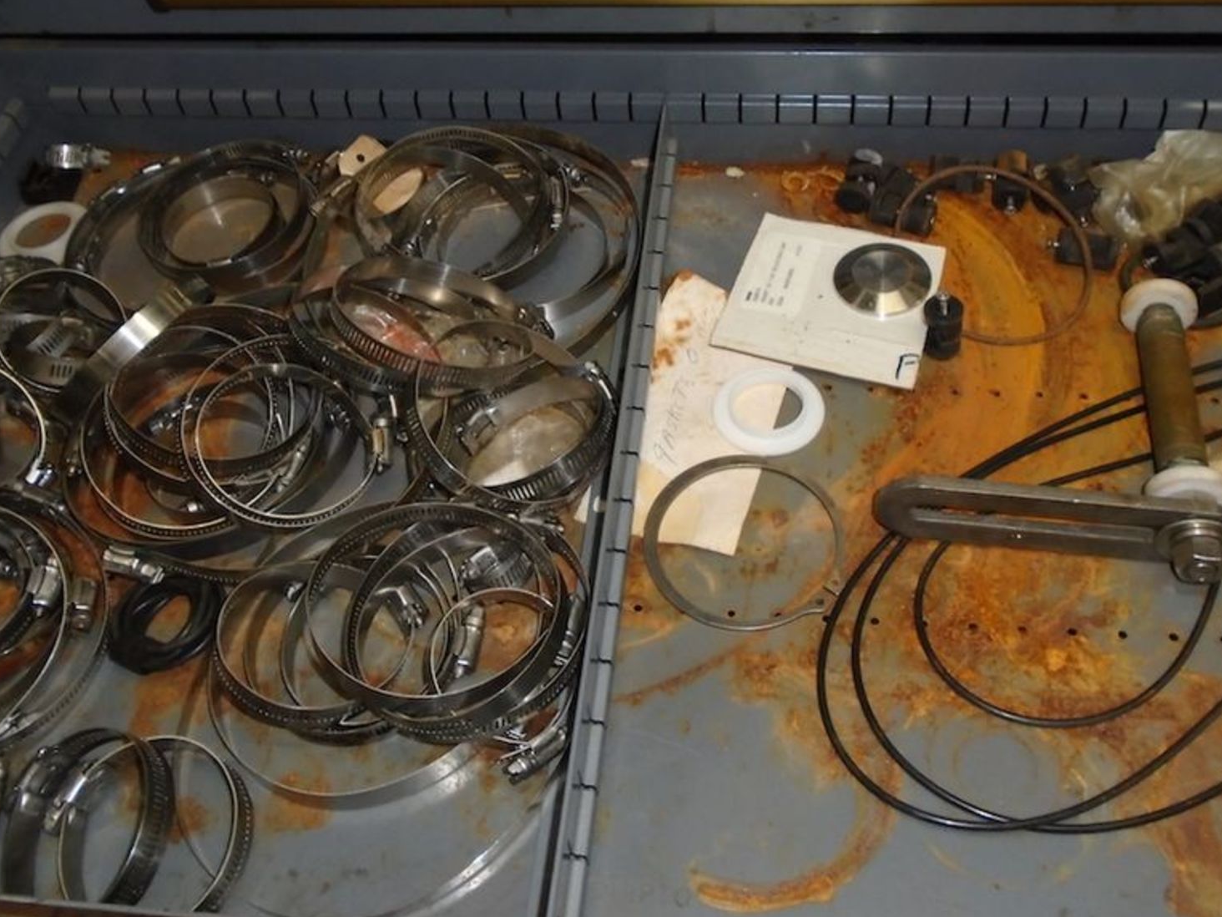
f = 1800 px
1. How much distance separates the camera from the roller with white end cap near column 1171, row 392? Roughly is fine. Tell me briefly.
Somewhere near 77 centimetres.
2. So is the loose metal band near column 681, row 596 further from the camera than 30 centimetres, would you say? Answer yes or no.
Yes.
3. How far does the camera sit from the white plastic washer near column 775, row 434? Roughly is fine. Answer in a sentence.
It's about 80 centimetres away.
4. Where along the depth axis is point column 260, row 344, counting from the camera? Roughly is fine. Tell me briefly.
Estimated at 82 centimetres.
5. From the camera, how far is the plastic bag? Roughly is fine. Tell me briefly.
Depth: 85 centimetres.
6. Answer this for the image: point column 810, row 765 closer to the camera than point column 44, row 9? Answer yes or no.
Yes.
